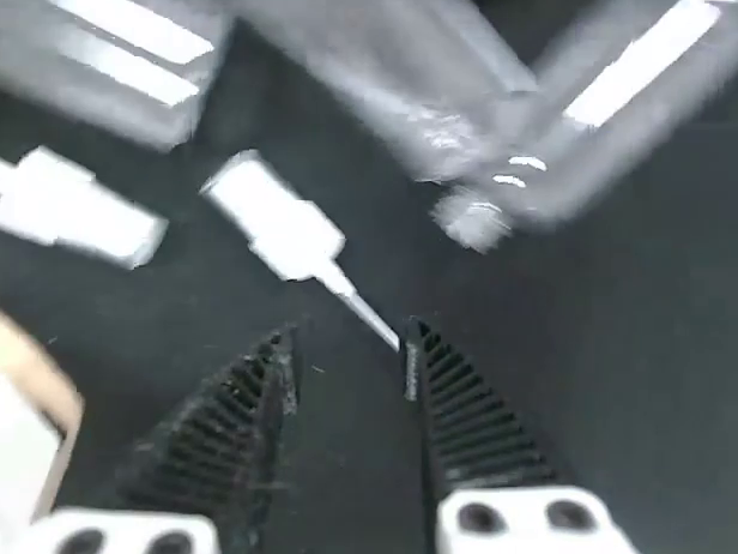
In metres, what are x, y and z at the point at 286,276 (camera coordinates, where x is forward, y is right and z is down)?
(0.196, -0.030, 0.000)

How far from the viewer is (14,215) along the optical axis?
0.168 meters

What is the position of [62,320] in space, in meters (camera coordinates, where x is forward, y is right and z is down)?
(0.188, -0.106, 0.015)

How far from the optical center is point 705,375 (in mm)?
273

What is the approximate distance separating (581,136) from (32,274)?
191 mm

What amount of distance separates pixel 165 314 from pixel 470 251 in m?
0.118

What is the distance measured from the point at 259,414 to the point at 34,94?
0.128 meters

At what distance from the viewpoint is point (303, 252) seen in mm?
191

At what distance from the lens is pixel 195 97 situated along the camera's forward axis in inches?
6.78

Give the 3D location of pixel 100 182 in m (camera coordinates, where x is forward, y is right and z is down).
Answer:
(0.174, -0.087, -0.030)

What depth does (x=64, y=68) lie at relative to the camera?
161mm

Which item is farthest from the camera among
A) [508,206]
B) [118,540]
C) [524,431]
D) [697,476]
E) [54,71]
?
[697,476]

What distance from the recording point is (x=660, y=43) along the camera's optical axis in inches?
7.57

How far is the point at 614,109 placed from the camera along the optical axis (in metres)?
0.191

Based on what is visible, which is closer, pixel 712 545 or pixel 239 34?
pixel 239 34

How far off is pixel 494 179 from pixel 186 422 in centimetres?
13.8

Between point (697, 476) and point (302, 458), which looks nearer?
point (302, 458)

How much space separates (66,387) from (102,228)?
6.9cm

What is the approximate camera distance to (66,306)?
18.6cm

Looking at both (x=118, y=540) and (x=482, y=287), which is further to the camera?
(x=482, y=287)

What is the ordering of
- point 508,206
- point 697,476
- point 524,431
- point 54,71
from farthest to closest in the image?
point 697,476
point 508,206
point 54,71
point 524,431

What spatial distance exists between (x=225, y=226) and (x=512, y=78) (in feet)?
0.371

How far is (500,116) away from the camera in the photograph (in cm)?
19.3
